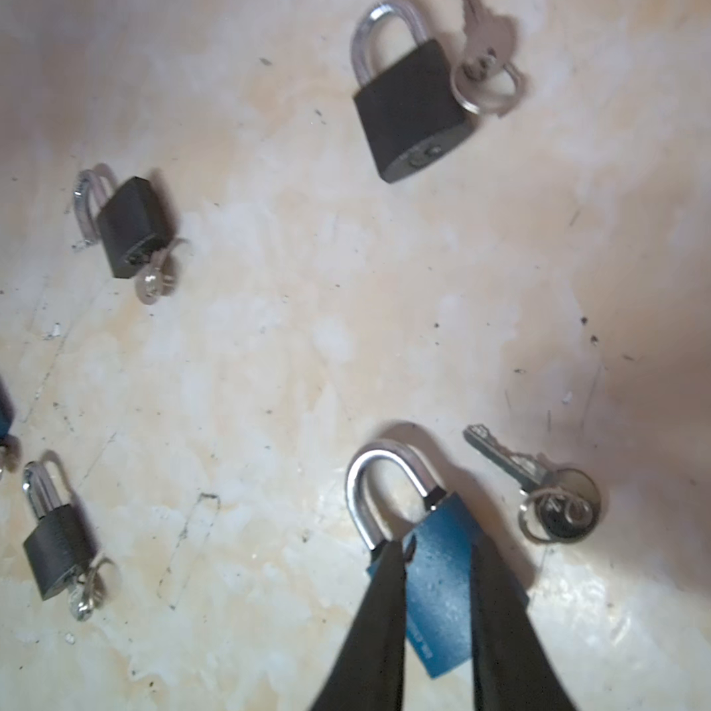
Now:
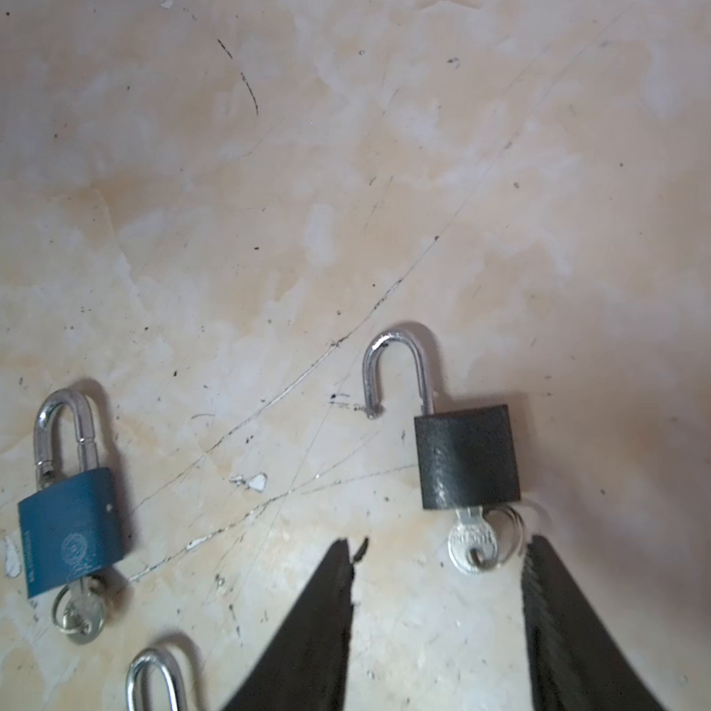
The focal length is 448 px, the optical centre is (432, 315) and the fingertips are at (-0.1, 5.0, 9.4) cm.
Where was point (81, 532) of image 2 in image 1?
out of view
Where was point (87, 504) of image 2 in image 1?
out of view
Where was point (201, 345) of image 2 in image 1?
[7, 265]
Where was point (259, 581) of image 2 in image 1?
[73, 390]
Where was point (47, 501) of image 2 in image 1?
out of view
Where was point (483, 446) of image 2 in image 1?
[119, 214]
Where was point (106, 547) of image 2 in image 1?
out of view
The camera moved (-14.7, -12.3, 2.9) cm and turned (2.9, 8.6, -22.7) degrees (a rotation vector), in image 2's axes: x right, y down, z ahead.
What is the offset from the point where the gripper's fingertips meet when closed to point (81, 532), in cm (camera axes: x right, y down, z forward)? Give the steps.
Match in image 1: out of view, so can't triangulate
Depth by eye ≈ 16.7 cm
Right of the camera ≈ -13.2 cm
Down from the camera ≈ 7.6 cm
From the fingertips = (right, down, depth) - fingertips = (-13.2, 7.6, 16.7) - (-0.1, 5.0, 9.4) = (-13.1, 2.6, 7.3) cm
Between the fingers? no
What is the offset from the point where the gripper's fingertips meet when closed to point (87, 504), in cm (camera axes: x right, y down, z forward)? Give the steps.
Match in image 1: out of view, so can't triangulate
Depth by eye ≈ 16.9 cm
Right of the camera ≈ -13.1 cm
Down from the camera ≈ 6.7 cm
From the fingertips = (right, down, depth) - fingertips = (-13.1, 6.7, 16.9) - (-0.1, 5.0, 9.4) = (-13.0, 1.7, 7.5) cm
Between the fingers? no
